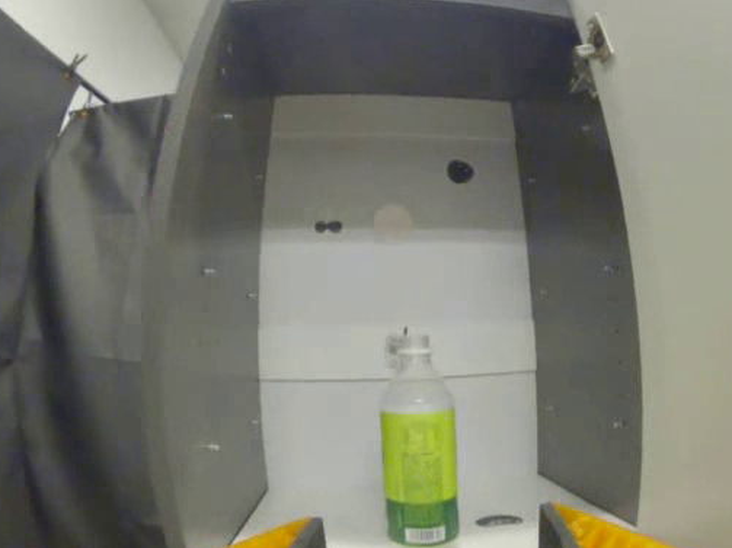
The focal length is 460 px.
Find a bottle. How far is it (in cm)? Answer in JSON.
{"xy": [416, 401], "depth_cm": 37.3}
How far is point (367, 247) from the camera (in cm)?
63.0
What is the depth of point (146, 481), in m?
0.749
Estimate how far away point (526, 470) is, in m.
0.585
